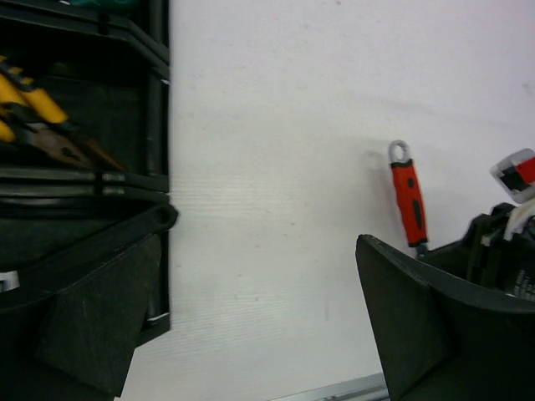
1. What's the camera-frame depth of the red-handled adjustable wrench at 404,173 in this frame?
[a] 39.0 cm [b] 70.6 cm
a
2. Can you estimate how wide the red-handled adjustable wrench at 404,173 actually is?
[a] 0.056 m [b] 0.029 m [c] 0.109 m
b
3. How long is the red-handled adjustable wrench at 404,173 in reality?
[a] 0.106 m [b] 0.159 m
b
